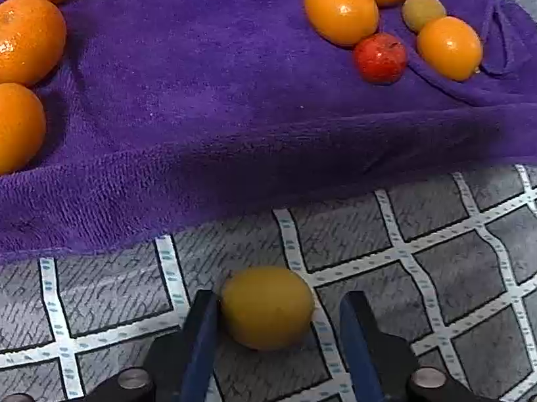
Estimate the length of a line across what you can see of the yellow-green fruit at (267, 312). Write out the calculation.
Actual span: about 2.5 cm
Edges: (267, 266), (267, 350)
Apparent span = 350 - 266 = 84 px
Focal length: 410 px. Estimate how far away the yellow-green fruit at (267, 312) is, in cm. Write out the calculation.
Depth = focal length * actual span / apparent span = 410 * 2.5 / 84 = 12.2 cm
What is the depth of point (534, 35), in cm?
18.6
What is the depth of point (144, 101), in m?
0.150
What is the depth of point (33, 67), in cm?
13.1
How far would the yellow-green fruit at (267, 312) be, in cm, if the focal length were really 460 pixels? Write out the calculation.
Depth = focal length * actual span / apparent span = 460 * 2.5 / 84 = 13.7 cm
